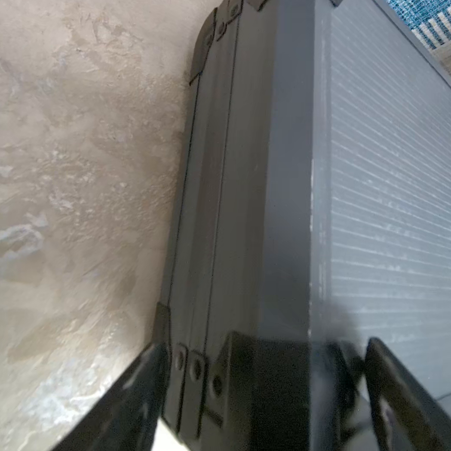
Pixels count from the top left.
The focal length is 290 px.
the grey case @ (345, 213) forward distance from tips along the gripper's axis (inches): 0.9
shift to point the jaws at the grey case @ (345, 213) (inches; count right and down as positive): (+1.1, -1.4)
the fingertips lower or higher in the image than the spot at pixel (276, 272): lower
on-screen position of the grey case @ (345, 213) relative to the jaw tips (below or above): above
